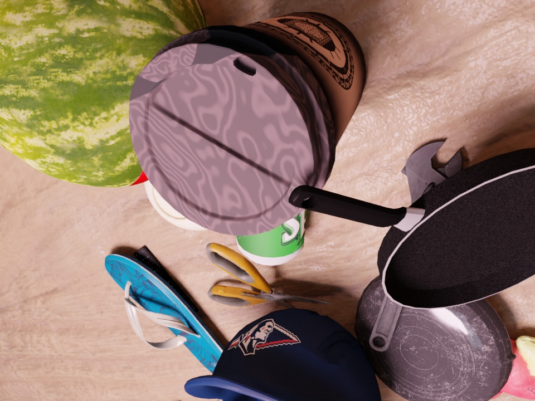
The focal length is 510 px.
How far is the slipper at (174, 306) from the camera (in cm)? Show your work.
Opposite edges: (104, 258), (221, 353)
Physical span across the view ~ 24.7 cm
Span in the image = sqrt((221 - 104)**2 + (353 - 258)**2) = 151 px
Depth = focal length * physical span / span in the image = 510 * 24.7 / 151 = 83.4 cm
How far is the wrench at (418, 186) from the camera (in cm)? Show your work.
Opposite edges: (458, 151), (375, 350)
Physical span across the view ~ 25.1 cm
Span in the image = sqrt((458 - 375)**2 + (350 - 151)**2) = 216 px
Depth = focal length * physical span / span in the image = 510 * 25.1 / 216 = 59.3 cm
